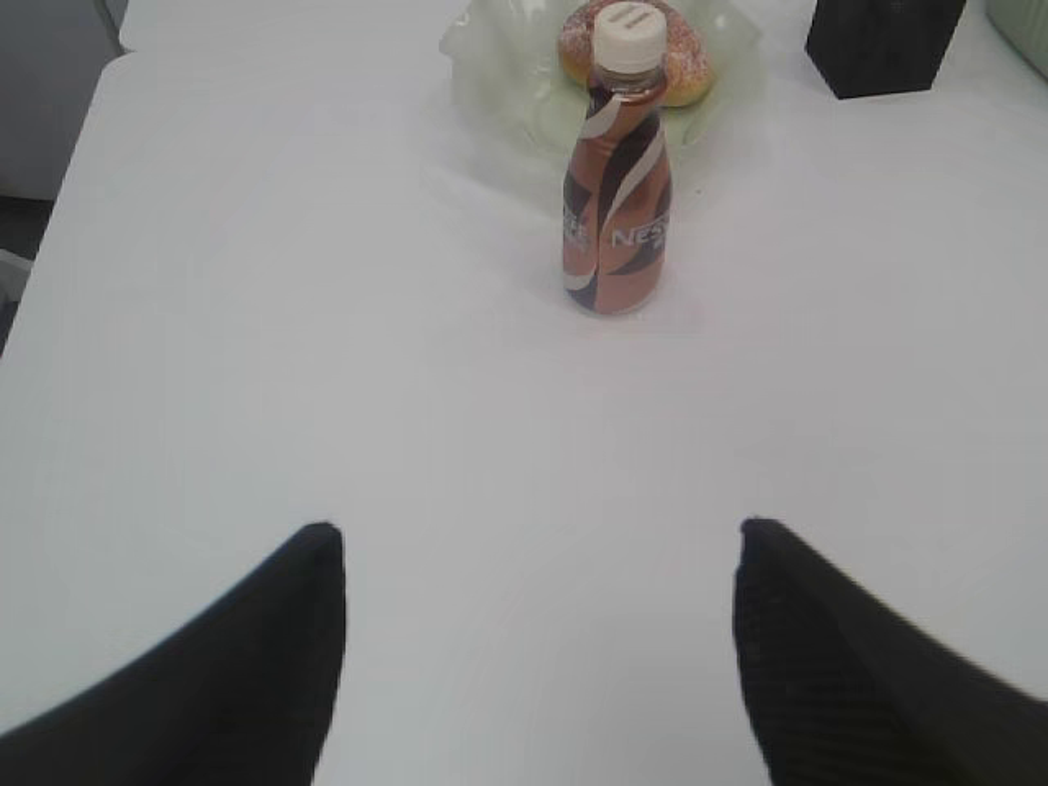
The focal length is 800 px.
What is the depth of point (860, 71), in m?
0.573
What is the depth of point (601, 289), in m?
0.444
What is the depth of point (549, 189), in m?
0.534
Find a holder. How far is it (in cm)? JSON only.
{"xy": [883, 40], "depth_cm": 55.6}
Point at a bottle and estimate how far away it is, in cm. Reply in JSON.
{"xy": [618, 182], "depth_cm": 39.4}
